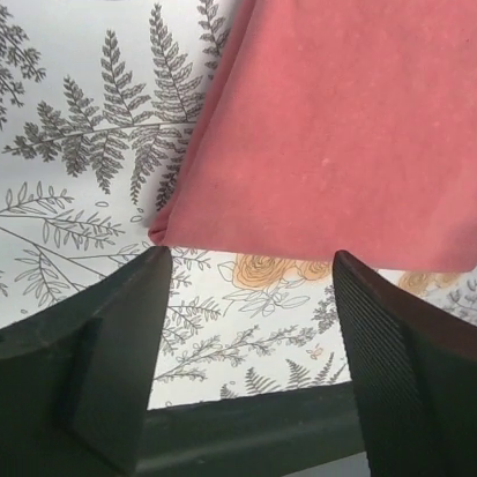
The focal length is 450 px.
(1) How far does the hand need to go straight ahead to be even with the pink cloth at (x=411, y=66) in mm?
Solution: 99 mm
(2) how much do we shift the wrist sideways to center the fingers on the pink cloth
Report lengths in mm.
Solution: right 74 mm
